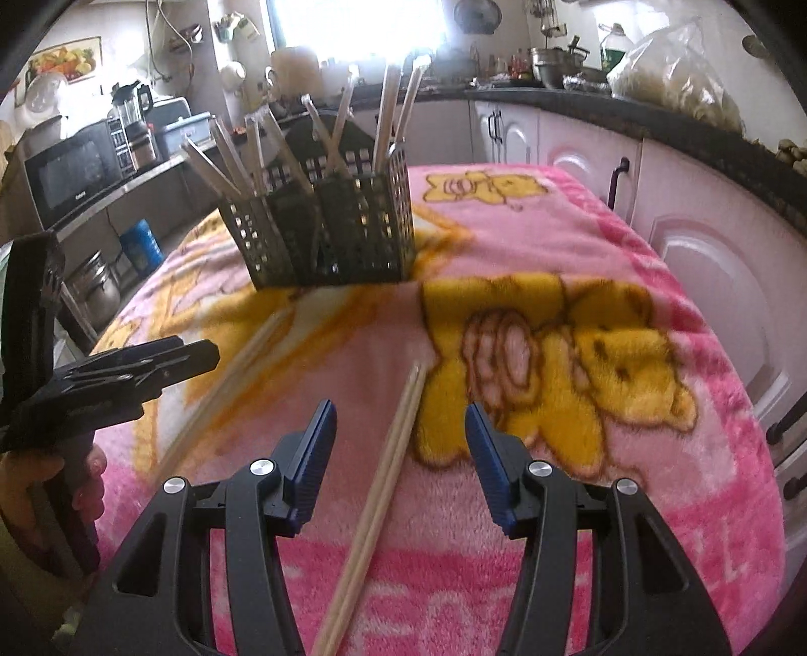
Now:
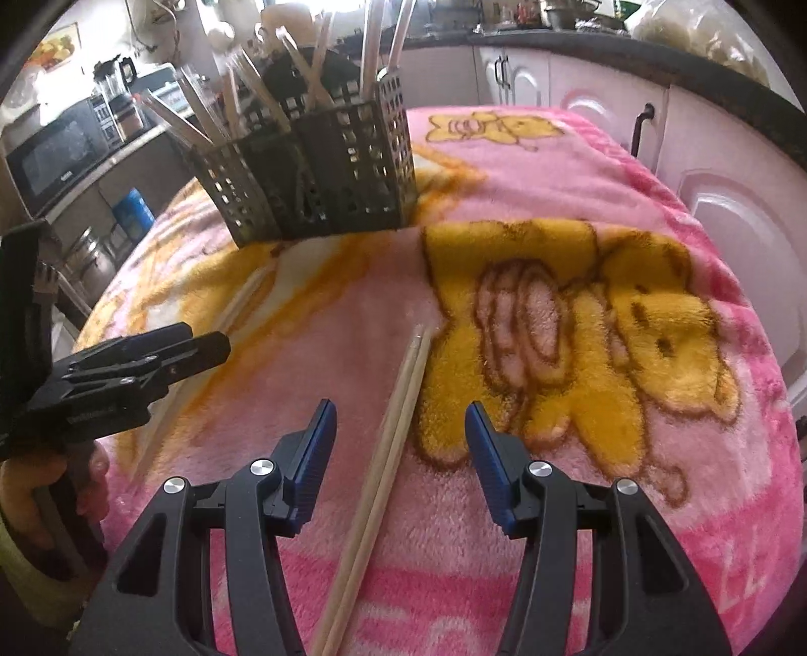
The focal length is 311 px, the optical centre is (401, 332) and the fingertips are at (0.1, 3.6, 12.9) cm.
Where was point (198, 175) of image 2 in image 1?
[226, 221]
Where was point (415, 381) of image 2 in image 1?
[414, 403]
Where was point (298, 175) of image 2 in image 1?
[316, 232]
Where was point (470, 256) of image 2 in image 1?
[459, 306]
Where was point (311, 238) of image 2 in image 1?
[324, 287]
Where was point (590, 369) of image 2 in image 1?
[556, 393]
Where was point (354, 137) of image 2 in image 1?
[366, 203]
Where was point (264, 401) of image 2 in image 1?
[285, 421]
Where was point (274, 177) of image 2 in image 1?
[293, 231]
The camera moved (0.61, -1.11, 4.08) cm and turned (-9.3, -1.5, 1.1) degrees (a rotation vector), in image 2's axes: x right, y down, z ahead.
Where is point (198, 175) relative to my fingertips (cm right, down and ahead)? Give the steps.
Same point in image 1: (226, 221)
Lens distortion: too large to triangulate
Depth by eye: about 20.1 cm
Right of the camera: about -17.6 cm
Down from the camera: about -13.6 cm
From the fingertips = (right, down, depth) - fingertips = (-17.6, -13.6, 20.1) - (0.1, 3.6, 12.9) = (-17.7, -17.2, 7.2) cm
Between the fingers? no
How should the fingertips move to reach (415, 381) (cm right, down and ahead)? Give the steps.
Same point in image 1: (414, 403)
Lens distortion: small
With the camera's turn undone = (414, 403) rotated by (9.3, 1.5, -1.1) degrees = (423, 351)
Disparity in y = 351 - 381 = -30 px
Pixels from centre = 351 - 332 = 19 px
Depth = (focal length * move down - pixels from centre * move ahead) / disparity = (311 * (-1.11) - 19 * 4.08) / (-30) = (-345.21 - 77.52) / (-30) = -422.73 / (-30) = 14.1 cm
Right of the camera = (x - centre x) * depth / focal length = (415 - 401) * 14.1 / 311 = 0.6 cm
Down from the camera = (y - centre y) * depth / focal length = (381 - 332) * 14.1 / 311 = 2.2 cm
From the fingertips = (right, down, depth) - fingertips = (0.6, 2.2, 14.1) - (0.1, 3.6, 12.9) = (0.5, -1.4, 1.2) cm
Between the fingers? maybe
